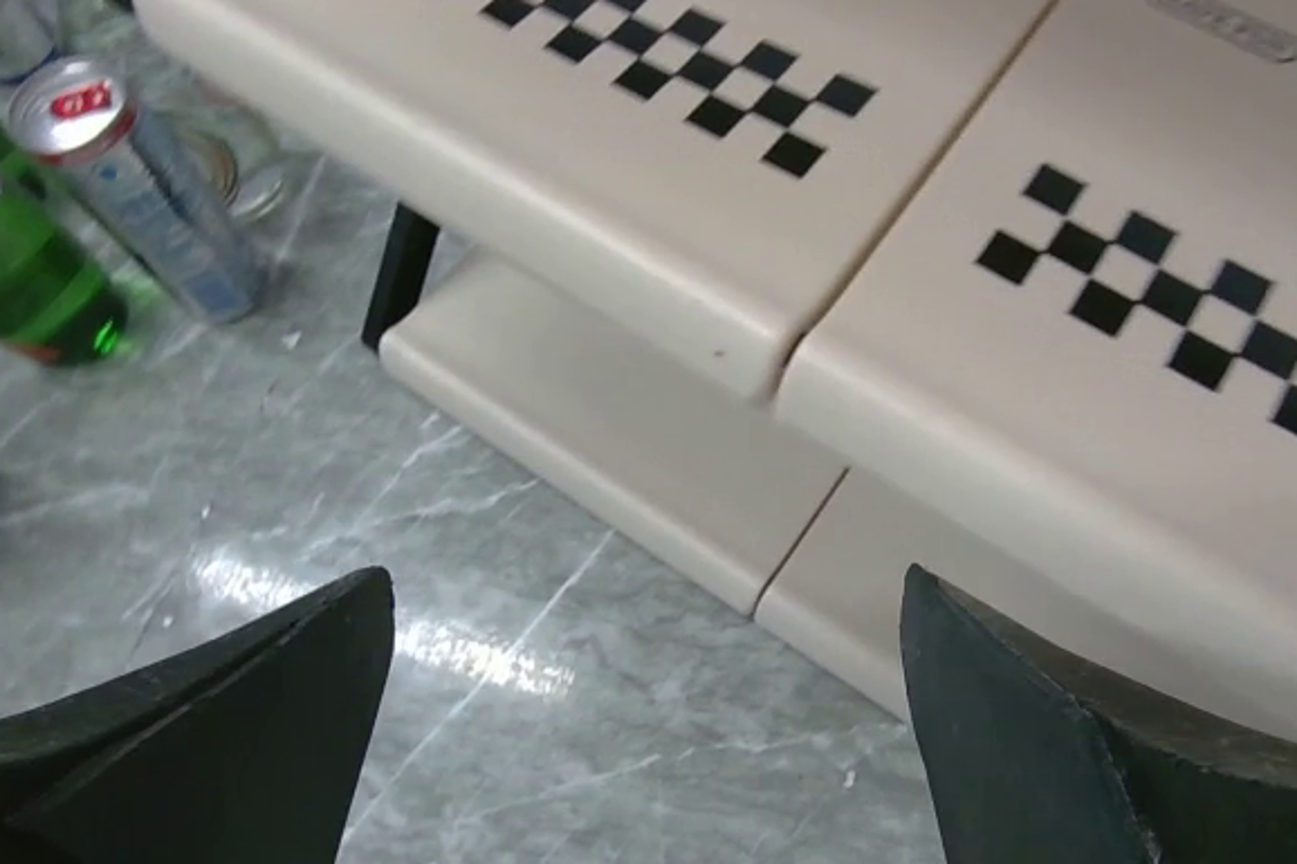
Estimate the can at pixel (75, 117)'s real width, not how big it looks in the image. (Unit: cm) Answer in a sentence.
Side to side, the width of the can at pixel (75, 117) is about 4.8 cm.

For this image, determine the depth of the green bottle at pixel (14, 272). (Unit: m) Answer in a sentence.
The range from the camera to the green bottle at pixel (14, 272) is 0.416 m.

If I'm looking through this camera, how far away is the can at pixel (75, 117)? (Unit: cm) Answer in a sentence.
The estimated depth of the can at pixel (75, 117) from the camera is 37.0 cm.

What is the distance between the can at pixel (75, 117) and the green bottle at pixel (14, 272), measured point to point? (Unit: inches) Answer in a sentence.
distance from the can at pixel (75, 117) to the green bottle at pixel (14, 272) is roughly 3.7 in

